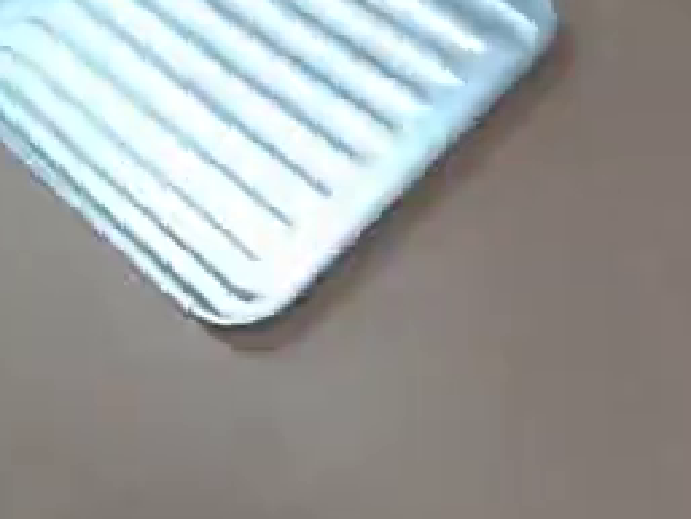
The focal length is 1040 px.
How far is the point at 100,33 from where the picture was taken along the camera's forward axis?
0.522 m

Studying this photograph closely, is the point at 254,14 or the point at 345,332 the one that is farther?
the point at 254,14

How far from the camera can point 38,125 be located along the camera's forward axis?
1.647ft

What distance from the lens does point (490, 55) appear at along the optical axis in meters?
0.445

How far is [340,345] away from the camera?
0.405 m

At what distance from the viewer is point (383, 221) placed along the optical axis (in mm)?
427

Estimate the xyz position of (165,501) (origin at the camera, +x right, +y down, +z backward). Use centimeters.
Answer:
(-6.8, 9.2, -39.5)

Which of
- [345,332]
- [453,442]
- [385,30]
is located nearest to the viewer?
[453,442]

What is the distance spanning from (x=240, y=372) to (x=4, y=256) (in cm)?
13.4

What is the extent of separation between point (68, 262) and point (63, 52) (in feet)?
0.381

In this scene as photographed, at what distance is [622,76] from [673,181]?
5.5cm

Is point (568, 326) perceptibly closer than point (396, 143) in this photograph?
Yes

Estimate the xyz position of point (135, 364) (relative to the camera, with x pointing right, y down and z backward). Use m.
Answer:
(-0.084, 0.043, -0.429)

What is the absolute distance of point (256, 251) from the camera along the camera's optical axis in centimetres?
43.3

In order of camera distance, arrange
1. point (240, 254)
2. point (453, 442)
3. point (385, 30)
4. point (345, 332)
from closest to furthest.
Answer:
point (453, 442), point (345, 332), point (240, 254), point (385, 30)

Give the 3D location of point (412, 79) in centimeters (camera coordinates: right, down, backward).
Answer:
(3.0, -7.5, -45.3)

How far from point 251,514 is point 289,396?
0.156 ft

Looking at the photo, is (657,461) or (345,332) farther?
(345,332)

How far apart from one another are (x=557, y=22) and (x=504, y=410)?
17.6 centimetres

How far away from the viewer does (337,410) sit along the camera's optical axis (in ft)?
1.286

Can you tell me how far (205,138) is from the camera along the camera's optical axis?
1.551 feet

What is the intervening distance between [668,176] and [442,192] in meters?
0.089

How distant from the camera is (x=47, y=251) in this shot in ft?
1.543
